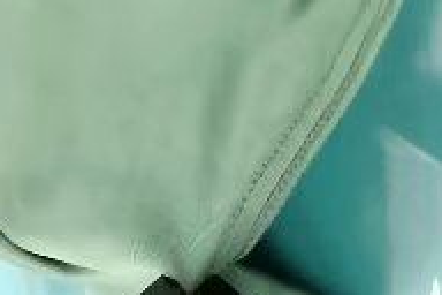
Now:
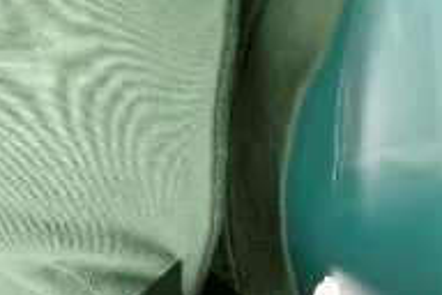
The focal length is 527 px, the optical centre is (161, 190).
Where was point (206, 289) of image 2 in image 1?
on the gripper
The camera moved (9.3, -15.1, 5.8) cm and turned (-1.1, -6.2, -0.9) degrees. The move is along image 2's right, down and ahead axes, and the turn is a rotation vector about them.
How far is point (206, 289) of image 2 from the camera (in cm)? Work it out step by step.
In image 1: it moves with the camera, so can't triangulate
Estimated depth ~ 14.1 cm
